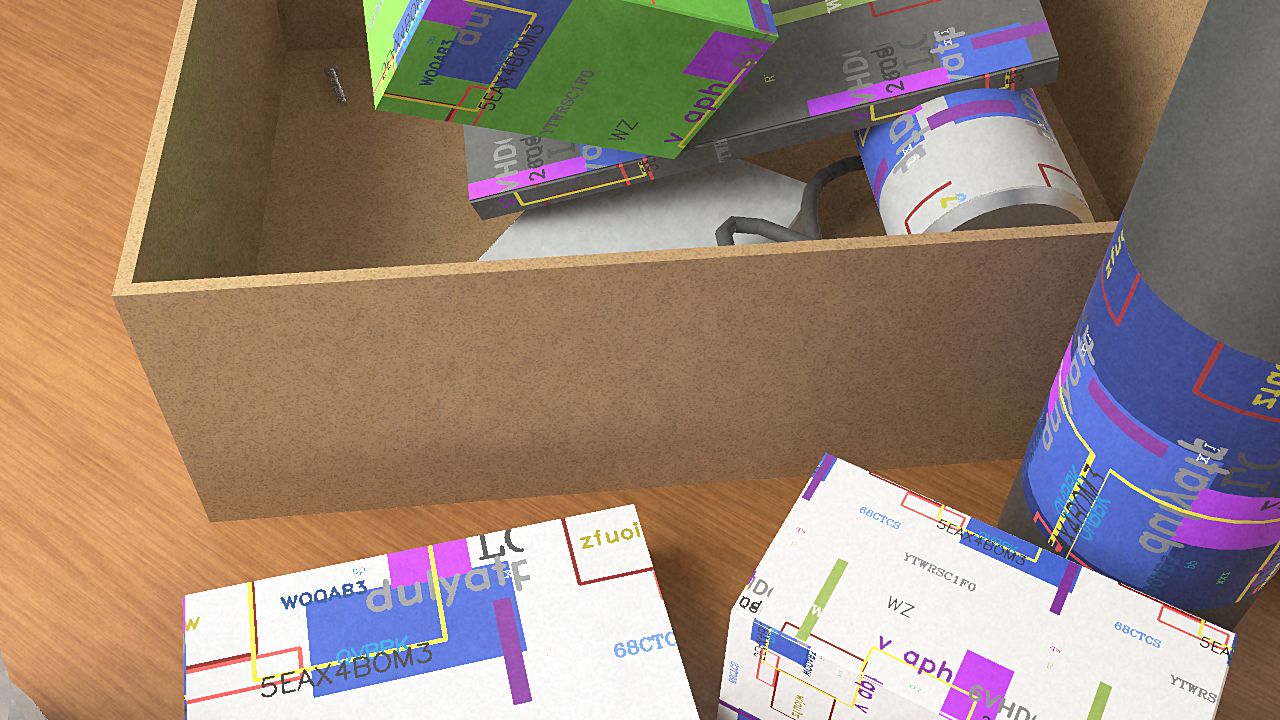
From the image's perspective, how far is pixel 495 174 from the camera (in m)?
0.51

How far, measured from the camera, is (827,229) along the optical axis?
0.57 meters

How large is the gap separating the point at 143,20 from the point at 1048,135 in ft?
1.58

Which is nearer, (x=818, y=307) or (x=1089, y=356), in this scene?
(x=1089, y=356)

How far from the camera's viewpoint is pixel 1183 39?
506 mm

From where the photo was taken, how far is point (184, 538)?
0.46 meters

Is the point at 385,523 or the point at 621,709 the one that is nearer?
the point at 621,709

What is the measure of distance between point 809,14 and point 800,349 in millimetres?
160

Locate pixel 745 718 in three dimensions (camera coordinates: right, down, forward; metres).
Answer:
(0.034, 0.115, 0.399)

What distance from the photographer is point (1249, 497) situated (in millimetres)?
351

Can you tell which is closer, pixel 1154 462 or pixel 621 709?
pixel 1154 462

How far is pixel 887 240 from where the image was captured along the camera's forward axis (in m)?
0.39

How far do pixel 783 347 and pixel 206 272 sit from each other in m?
0.22

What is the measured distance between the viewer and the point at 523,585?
1.362 feet

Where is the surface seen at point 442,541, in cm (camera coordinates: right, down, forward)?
(-7.3, 6.7, 45.8)

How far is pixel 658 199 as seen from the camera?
0.54 meters

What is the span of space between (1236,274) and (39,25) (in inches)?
24.32
